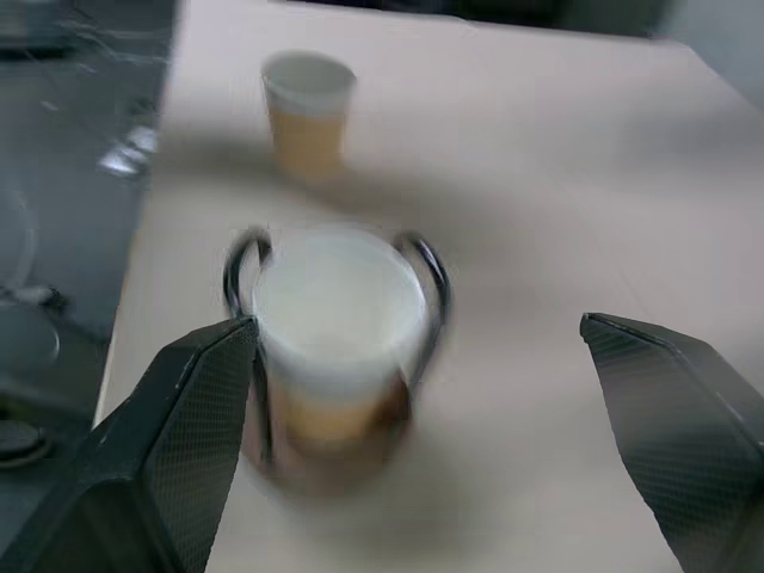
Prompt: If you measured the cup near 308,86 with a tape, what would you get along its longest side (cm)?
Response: 10.1 cm

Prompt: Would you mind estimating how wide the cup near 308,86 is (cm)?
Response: 6.0 cm

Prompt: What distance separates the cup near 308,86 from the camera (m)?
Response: 0.390 m

